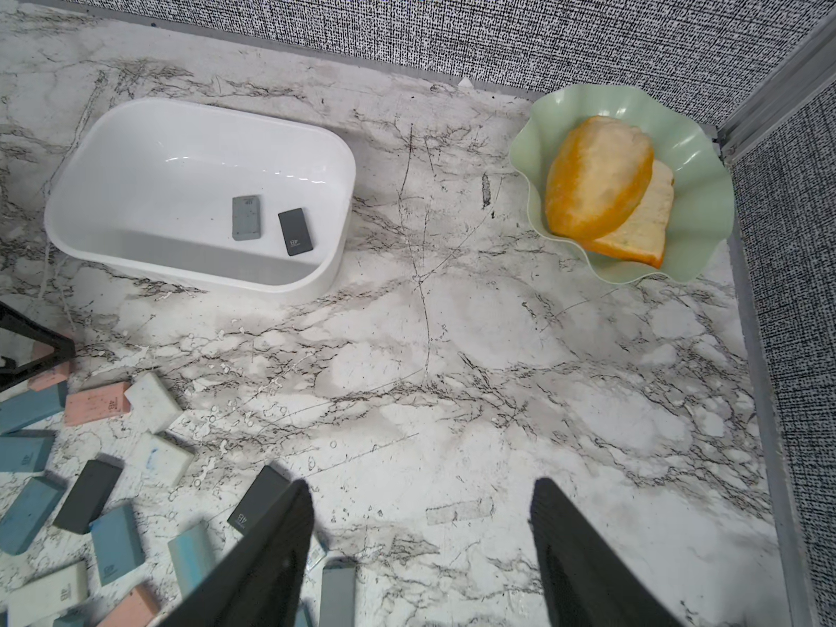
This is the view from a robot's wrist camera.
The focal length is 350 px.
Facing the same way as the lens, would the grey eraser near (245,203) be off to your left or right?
left

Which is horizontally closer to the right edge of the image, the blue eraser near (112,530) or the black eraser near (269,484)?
the black eraser

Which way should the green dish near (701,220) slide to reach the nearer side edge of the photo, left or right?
right

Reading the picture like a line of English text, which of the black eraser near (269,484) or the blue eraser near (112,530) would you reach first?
the blue eraser

